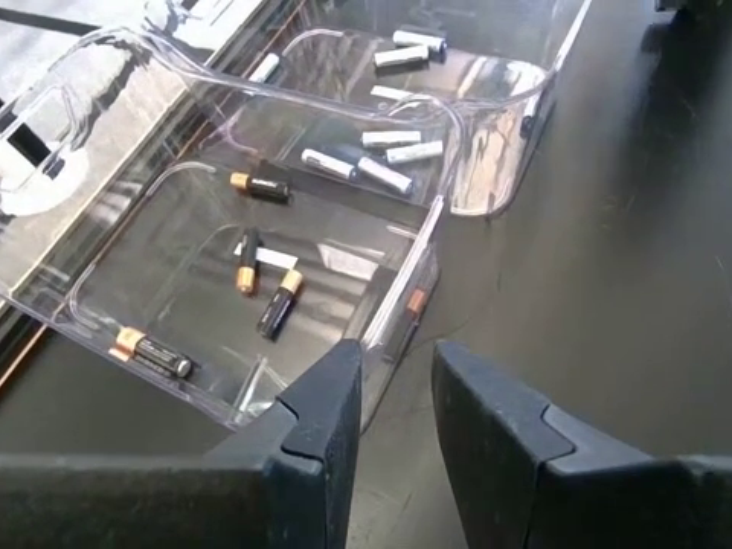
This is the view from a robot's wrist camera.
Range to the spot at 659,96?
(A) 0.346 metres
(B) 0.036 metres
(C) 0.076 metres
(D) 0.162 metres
A
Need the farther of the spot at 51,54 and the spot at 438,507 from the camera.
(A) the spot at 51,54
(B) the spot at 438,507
A
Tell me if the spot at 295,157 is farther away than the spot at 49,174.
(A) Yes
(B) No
A
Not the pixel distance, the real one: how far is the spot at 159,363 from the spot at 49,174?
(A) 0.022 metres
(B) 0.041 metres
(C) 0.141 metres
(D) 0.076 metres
C
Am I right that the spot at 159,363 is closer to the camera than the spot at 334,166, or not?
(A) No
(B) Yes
B
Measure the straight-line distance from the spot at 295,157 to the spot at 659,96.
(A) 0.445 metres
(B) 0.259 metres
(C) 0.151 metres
B
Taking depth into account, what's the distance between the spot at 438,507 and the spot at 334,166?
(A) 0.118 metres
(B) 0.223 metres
B
